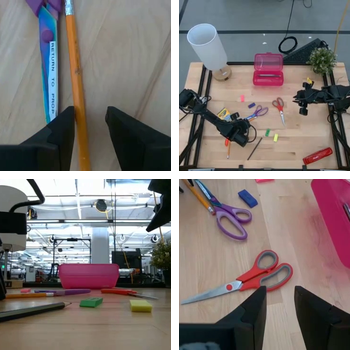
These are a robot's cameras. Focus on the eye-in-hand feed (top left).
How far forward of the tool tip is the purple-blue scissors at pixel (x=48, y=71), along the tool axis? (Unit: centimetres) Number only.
1.7
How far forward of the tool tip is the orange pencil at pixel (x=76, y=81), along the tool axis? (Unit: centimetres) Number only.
1.1
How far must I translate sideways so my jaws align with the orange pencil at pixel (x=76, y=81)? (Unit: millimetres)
left 11
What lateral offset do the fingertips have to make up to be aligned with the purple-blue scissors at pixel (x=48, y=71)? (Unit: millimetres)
left 33
